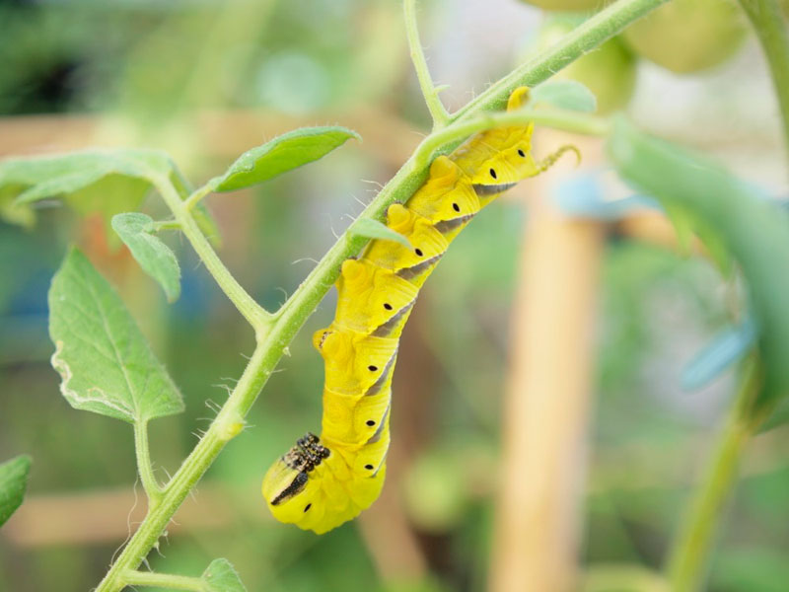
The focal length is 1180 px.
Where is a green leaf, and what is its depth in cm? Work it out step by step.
Pixel: (105, 349)
Edge pixels: (59, 270), (146, 420)
Span in the image = √((146 − 59)² + (420 − 270)²) = 173 px
Actual span ≈ 3.0 cm
Distance = focal length × actual span / span in the image = 1180 × 3.0 / 173 = 20.5 cm
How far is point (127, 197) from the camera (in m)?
0.235
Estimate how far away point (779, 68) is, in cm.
21.4
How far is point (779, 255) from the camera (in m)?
0.150
